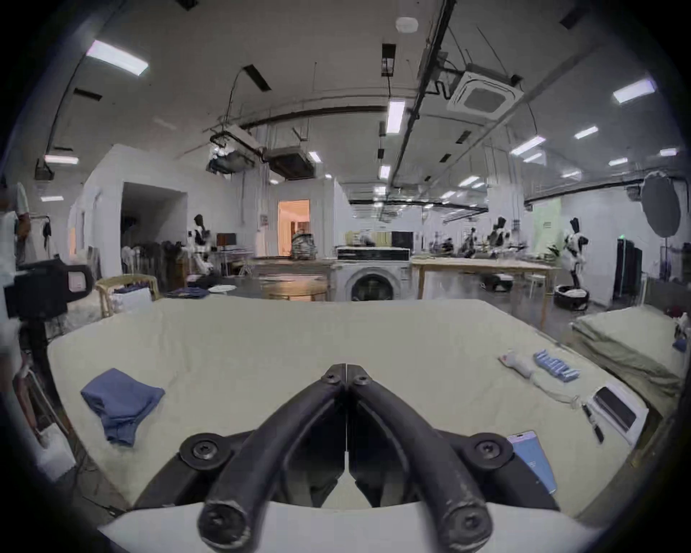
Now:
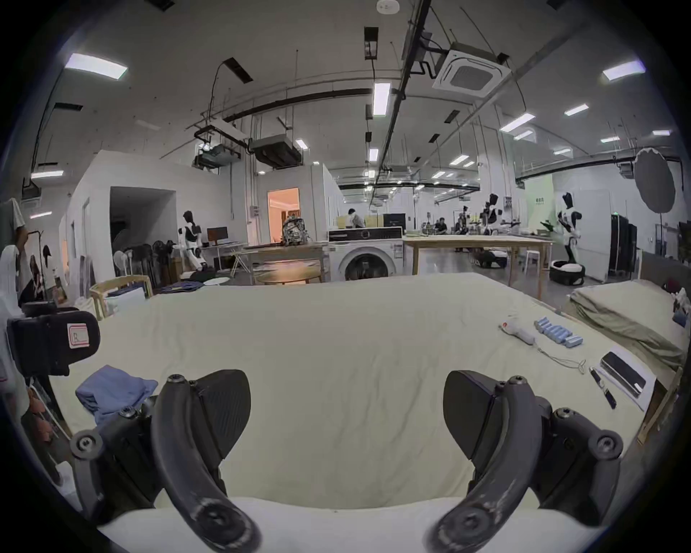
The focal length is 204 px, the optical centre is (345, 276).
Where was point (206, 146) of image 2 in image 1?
[221, 151]
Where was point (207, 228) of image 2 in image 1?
[217, 233]
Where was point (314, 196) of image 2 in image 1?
[324, 210]
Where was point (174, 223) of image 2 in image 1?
[184, 225]
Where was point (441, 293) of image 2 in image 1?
[445, 320]
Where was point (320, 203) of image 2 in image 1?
[330, 216]
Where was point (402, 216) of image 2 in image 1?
[410, 234]
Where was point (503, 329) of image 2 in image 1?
[502, 361]
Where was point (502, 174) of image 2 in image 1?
[511, 197]
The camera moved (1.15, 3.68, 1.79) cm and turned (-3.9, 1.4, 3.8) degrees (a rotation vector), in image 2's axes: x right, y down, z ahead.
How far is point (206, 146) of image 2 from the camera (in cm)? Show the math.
In image 1: (221, 151)
Lens distortion: too large to triangulate
Depth ~ 409.5 cm
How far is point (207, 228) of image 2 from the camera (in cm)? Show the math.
In image 1: (217, 233)
Lens distortion: too large to triangulate
Depth ~ 484.9 cm
